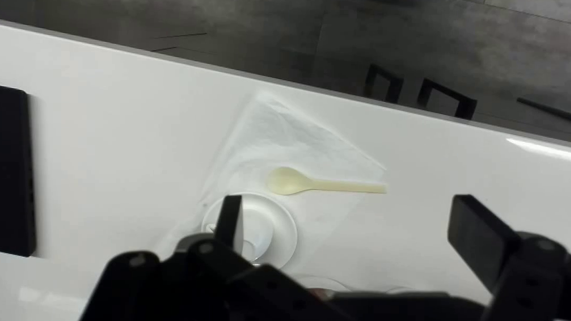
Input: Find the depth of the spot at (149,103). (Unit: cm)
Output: 44.9 centimetres.
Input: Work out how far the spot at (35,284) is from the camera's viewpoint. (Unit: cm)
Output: 56.0 centimetres.
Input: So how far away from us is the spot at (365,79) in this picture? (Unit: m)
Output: 1.222 metres.
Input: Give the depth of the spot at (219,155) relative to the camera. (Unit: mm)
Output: 467 millimetres.
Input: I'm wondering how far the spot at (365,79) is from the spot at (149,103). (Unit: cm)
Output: 89.4 centimetres.
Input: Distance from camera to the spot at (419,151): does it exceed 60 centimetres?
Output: No.
